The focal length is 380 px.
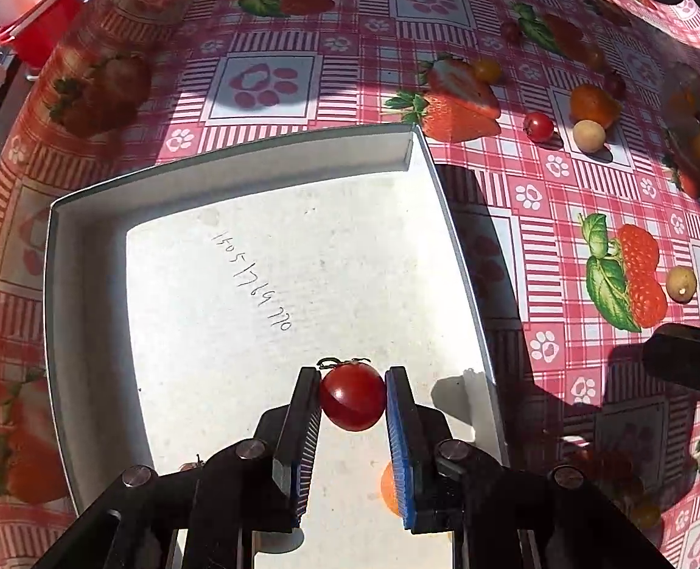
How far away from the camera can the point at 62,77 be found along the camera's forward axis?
0.577 feet

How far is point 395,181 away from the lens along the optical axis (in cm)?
20.6

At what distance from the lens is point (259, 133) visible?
0.701 feet

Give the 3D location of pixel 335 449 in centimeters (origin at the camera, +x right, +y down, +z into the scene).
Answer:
(-0.7, 8.0, 17.1)

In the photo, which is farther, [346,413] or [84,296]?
[84,296]

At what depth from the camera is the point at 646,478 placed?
173 mm

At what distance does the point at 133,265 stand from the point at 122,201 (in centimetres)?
3.7

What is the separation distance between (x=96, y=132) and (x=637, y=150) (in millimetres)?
420

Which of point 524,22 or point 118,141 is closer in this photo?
point 118,141

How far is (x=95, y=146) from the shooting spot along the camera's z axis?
0.201 meters

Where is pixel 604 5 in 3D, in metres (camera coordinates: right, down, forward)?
(0.326, -0.357, 0.297)

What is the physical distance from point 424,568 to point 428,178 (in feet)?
0.678

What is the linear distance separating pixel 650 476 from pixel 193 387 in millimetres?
298

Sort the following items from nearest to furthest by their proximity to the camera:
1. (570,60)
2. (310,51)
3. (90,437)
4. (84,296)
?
(90,437), (84,296), (310,51), (570,60)

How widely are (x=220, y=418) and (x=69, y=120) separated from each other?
223 millimetres

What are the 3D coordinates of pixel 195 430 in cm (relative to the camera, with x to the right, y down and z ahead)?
(-7.7, 7.3, 16.8)

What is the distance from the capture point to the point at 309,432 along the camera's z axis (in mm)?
87

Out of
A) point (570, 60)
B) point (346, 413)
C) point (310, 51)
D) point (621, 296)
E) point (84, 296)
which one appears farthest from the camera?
point (570, 60)

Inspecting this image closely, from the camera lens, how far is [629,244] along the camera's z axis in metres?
0.212

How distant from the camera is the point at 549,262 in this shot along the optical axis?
0.670 feet

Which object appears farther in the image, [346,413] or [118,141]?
[118,141]

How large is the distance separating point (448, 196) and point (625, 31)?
385mm

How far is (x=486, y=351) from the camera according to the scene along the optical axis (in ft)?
0.502
